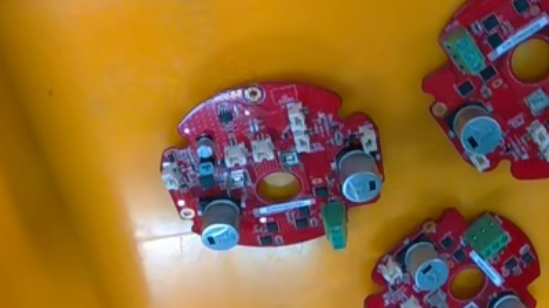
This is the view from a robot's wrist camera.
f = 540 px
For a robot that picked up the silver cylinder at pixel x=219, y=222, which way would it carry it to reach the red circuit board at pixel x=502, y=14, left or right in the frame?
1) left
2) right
2
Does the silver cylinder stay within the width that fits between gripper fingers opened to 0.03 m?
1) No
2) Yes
2
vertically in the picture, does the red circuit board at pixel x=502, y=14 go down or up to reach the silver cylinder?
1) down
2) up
1
